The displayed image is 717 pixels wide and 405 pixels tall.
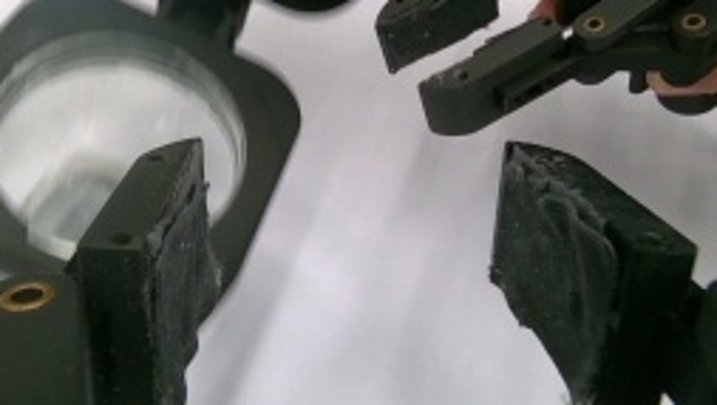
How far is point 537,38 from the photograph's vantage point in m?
0.163

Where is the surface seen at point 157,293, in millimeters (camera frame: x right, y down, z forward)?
(-25, 11, 75)

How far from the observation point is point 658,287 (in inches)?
2.94

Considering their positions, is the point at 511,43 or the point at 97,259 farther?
the point at 511,43

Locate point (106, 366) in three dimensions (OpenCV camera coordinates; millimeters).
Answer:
(-31, 20, 73)

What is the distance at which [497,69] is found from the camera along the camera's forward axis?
16.3 cm

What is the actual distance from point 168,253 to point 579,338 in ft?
0.178

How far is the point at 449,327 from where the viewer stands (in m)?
0.236

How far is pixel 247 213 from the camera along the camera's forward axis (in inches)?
5.26

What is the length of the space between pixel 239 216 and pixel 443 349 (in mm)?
124

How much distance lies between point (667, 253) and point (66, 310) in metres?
0.067

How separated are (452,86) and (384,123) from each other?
4.23 inches

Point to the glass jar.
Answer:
(103, 128)

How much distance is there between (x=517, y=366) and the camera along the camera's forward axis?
0.239m

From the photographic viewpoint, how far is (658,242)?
75 mm

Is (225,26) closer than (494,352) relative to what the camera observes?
Yes

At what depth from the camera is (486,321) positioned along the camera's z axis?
243 mm

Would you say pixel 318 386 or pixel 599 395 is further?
pixel 318 386
